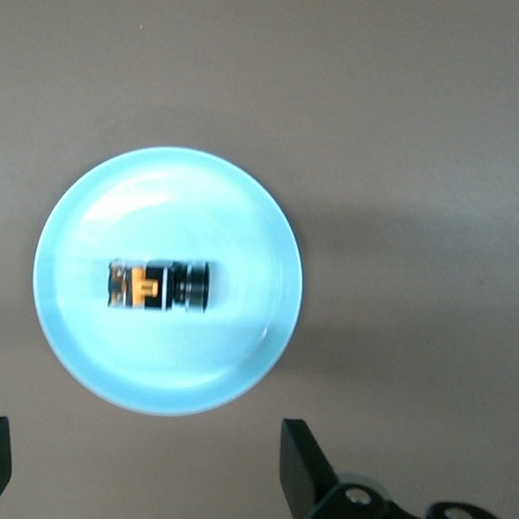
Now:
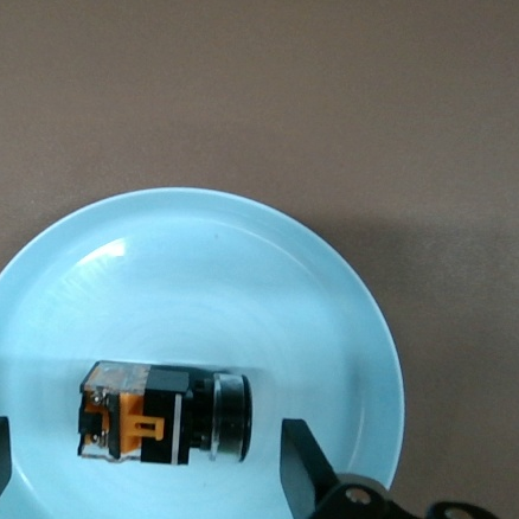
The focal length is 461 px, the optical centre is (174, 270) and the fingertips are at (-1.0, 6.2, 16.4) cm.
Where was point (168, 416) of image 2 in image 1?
[159, 281]
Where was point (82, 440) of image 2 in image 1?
[110, 297]
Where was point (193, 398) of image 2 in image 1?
[175, 271]
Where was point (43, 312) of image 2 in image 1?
[84, 228]
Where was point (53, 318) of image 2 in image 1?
[90, 232]
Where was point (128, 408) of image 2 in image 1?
[136, 277]
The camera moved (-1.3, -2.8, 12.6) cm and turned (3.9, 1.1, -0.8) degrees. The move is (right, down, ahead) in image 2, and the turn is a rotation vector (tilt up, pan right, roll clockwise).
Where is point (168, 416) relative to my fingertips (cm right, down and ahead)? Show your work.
In image 1: (159, 281)
Lens distortion: small
Without the rotation = (159, 281) rotated by (-3.9, -1.1, 0.8) degrees = (150, 312)
Parallax in y = 312 - 416 = -104 px
Pixels from centre = 312 - 270 = 42 px
Depth = (focal length * move down - pixels from centre * move ahead) / parallax = (461 * (-2.8) - 42 * 12.6) / (-104) = (-1290.8 - 529.2) / (-104) = -1820 / (-104) = 17.5 cm
Right of the camera = (x - centre x) * depth / focal length = (168 - 174) * 17.5 / 461 = -0.2 cm
Down from the camera = (y - centre y) * depth / focal length = (416 - 270) * 17.5 / 461 = 5.5 cm
From the fingertips = (right, down, depth) - fingertips = (-0.2, 5.5, 17.5) - (-1.0, 6.2, 16.4) = (0.8, -0.7, 1.1) cm
Between the fingers? maybe
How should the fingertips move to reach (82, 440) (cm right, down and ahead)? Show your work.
In image 1: (110, 297)
Lens distortion: small
Without the rotation = (110, 297) rotated by (-3.9, -1.1, 0.8) degrees = (100, 328)
Parallax in y = 328 - 440 = -112 px
Pixels from centre = 328 - 270 = 58 px
Depth = (focal length * move down - pixels from centre * move ahead) / parallax = (461 * (-2.8) - 58 * 12.6) / (-112) = (-1290.8 - 730.8) / (-112) = -2021.6 / (-112) = 18.1 cm
Right of the camera = (x - centre x) * depth / focal length = (82 - 174) * 18.1 / 461 = -3.6 cm
Down from the camera = (y - centre y) * depth / focal length = (440 - 270) * 18.1 / 461 = 6.7 cm
From the fingertips = (right, down, depth) - fingertips = (-3.6, 6.7, 18.1) - (-1.0, 6.2, 16.4) = (-2.6, 0.5, 1.7) cm
Between the fingers? no
